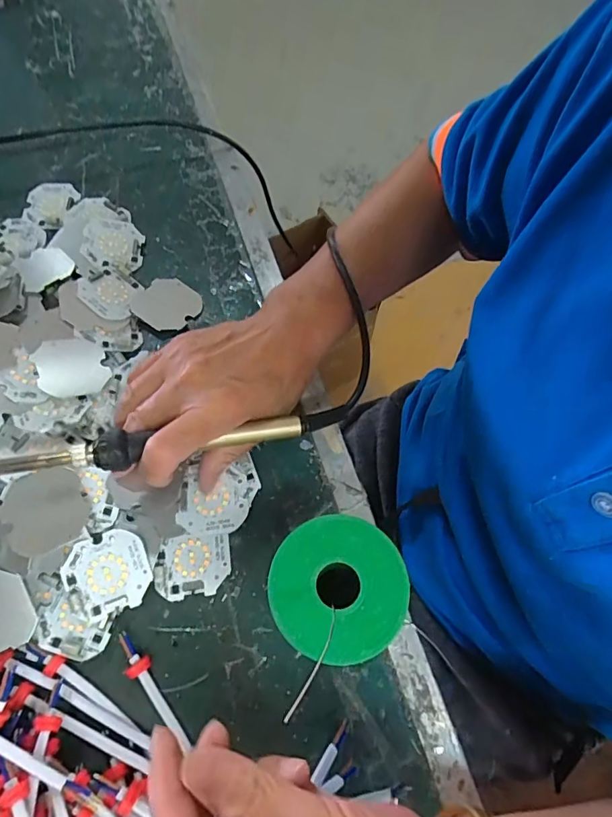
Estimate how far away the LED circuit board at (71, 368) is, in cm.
33.4
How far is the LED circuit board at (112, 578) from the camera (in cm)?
28.7
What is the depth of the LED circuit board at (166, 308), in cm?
37.7
